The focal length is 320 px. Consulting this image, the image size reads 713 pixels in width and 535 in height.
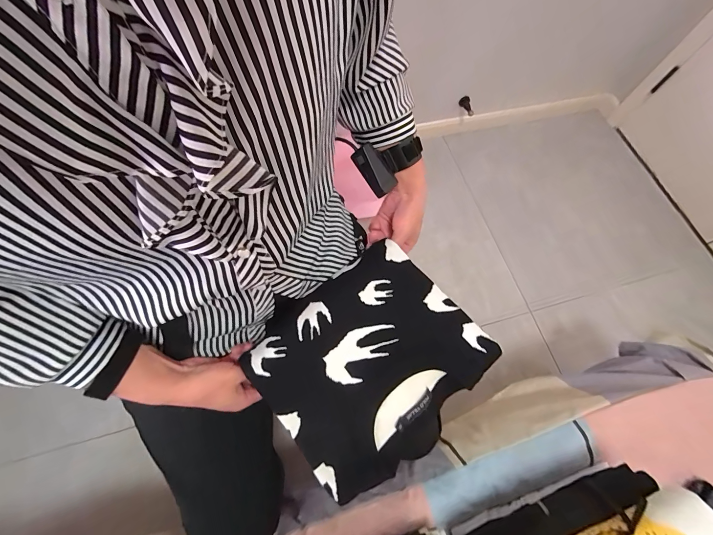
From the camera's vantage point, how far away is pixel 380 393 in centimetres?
46.7

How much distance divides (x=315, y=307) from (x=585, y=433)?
522 millimetres

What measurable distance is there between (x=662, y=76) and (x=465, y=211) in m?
0.948

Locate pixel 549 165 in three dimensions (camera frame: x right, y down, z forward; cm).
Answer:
(78.6, -41.8, 129.4)

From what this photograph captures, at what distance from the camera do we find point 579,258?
3.708 ft

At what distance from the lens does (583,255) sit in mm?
1132

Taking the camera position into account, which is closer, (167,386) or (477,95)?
(167,386)

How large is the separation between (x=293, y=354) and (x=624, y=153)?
1752 mm

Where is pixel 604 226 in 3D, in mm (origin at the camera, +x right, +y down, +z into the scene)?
(985, -162, 1262)

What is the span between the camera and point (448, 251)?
1125 millimetres

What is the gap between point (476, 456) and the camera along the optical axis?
532 millimetres

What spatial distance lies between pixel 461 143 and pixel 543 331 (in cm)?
82.1

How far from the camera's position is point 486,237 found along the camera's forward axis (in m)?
1.165

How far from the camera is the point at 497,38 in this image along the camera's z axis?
4.704 feet

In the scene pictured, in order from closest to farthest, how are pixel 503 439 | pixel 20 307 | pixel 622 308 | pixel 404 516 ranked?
pixel 20 307, pixel 404 516, pixel 503 439, pixel 622 308

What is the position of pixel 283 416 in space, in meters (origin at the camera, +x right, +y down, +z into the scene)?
(-0.089, 0.182, 0.388)

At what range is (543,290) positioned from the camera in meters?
1.098

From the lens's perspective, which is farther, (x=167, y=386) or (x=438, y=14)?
(x=438, y=14)

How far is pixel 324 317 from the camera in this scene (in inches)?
15.74

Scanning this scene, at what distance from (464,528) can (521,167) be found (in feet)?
4.055

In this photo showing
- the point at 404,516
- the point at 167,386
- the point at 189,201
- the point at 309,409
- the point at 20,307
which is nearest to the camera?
the point at 189,201

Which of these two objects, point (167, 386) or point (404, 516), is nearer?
point (167, 386)

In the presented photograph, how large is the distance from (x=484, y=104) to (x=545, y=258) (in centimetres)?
61.3
